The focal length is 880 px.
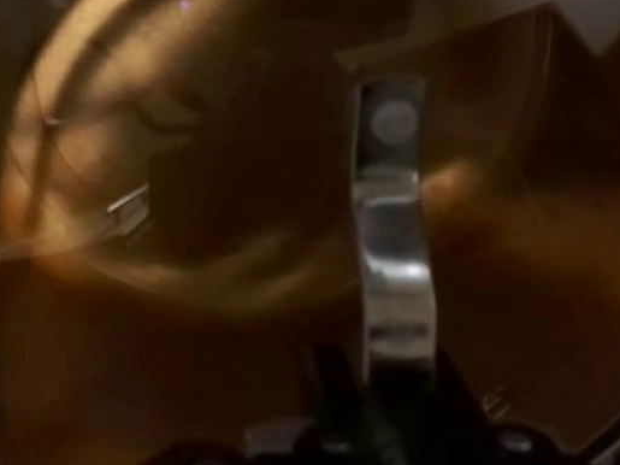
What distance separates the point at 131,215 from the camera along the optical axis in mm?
222

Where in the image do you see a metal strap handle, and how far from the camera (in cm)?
[394,219], 15.9 cm

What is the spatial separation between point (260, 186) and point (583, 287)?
0.09 metres

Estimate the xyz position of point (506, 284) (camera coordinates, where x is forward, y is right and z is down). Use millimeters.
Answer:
(235, 50, 14)

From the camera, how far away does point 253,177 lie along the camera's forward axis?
223 millimetres

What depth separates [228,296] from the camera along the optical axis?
0.773 ft

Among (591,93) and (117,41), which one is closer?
(117,41)

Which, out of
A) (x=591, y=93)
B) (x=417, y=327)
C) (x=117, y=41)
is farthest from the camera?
(x=591, y=93)

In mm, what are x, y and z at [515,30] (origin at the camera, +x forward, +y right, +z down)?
(212, 46, -45)

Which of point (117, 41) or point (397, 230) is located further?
point (117, 41)

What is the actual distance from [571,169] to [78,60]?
0.12 m

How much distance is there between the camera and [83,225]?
8.65 inches

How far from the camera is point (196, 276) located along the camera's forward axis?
0.767ft

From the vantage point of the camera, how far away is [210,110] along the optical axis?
212mm

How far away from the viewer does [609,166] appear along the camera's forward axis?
0.23 metres

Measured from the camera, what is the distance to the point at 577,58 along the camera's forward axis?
0.21 meters

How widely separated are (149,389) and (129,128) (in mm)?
71

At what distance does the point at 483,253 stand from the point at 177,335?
0.08 m

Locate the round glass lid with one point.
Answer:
[154,172]
